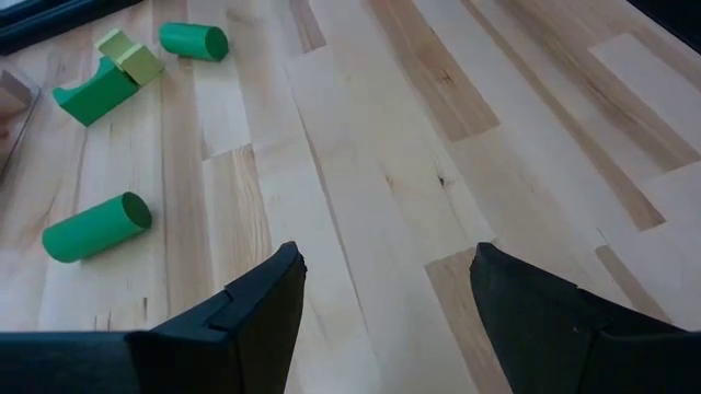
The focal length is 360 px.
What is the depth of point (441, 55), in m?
0.288
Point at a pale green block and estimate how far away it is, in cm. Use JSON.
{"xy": [139, 64], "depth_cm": 33.9}
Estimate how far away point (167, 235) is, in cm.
25.8
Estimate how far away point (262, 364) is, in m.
0.071
